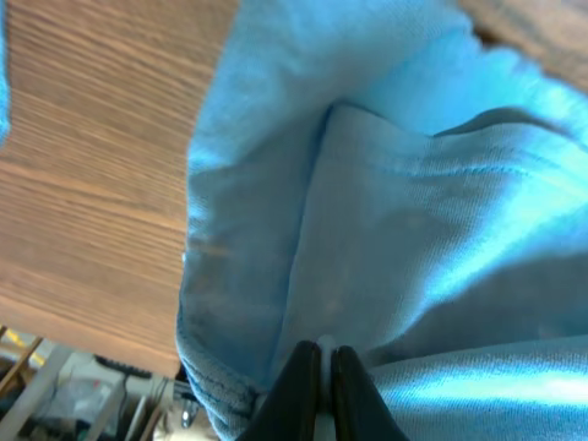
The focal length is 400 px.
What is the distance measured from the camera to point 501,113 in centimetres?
13.5

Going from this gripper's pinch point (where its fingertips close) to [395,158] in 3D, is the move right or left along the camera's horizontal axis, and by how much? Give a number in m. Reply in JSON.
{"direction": "right", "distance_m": 0.031}

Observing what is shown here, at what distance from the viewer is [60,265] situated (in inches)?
11.93

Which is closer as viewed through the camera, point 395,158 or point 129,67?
point 395,158

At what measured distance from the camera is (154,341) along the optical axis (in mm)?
364

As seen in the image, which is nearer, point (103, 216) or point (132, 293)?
point (103, 216)

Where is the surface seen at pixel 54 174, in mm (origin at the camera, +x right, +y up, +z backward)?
(-132, 25, -230)

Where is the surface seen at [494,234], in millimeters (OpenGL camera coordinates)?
(76, -5, -145)

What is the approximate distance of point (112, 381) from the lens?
288.5 centimetres

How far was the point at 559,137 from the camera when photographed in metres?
0.134

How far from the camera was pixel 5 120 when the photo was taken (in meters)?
0.206

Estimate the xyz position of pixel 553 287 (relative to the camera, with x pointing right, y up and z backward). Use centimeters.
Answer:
(10.7, -2.8, -15.5)

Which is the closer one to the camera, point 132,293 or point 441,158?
point 441,158

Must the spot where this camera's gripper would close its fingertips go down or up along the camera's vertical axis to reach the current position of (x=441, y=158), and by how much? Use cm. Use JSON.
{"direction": "up", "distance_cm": 5.7}

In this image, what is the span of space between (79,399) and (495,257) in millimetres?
3435

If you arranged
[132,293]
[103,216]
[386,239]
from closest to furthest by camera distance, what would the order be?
1. [386,239]
2. [103,216]
3. [132,293]

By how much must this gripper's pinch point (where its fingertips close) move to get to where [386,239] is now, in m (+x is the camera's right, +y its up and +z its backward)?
(0.028, 0.027, -0.054)

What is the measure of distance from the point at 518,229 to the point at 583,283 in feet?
0.133

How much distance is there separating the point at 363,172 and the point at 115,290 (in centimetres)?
24.2

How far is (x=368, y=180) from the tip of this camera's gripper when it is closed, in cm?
7.5

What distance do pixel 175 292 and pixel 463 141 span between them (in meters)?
0.225

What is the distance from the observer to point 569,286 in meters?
0.154

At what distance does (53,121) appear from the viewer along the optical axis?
20.2cm

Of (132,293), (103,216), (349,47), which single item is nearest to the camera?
(349,47)

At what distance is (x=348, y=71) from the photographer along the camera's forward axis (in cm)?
13.4

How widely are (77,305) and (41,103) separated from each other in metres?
0.207

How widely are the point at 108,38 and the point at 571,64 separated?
0.556 feet
